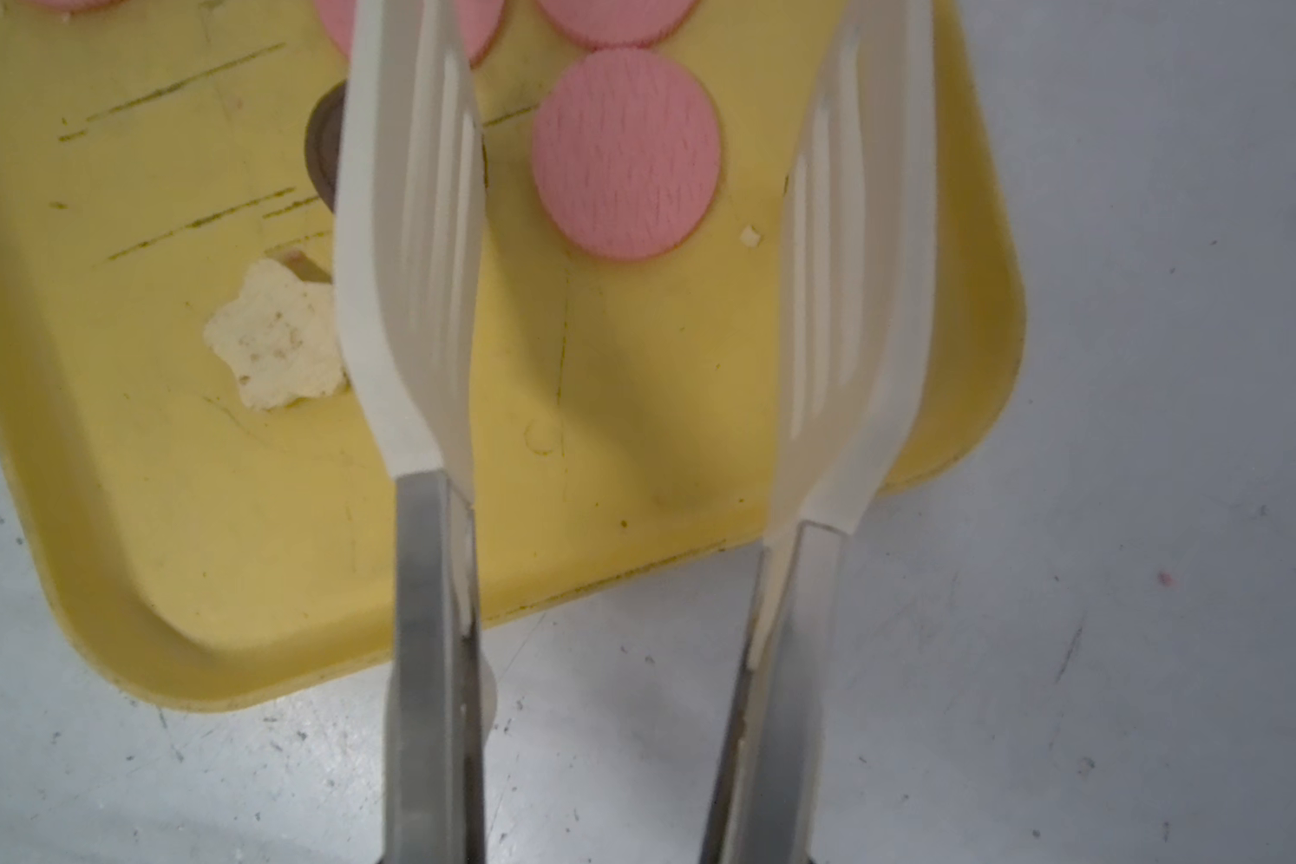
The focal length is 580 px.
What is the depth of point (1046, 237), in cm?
14.1
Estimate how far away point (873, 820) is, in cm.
14.5
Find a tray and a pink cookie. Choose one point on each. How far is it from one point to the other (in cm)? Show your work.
Tray: at (99, 138), depth ≈ 12.8 cm
Pink cookie: at (625, 141), depth ≈ 13.1 cm
Gap across the image ≈ 11.6 cm
Depth gap = 13.1 − 12.8 = 0.3 cm
Total distance = √(gap across the image² + depth gap²) = √(11.6² + 0.3²) = 11.6 cm
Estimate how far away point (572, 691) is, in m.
0.14
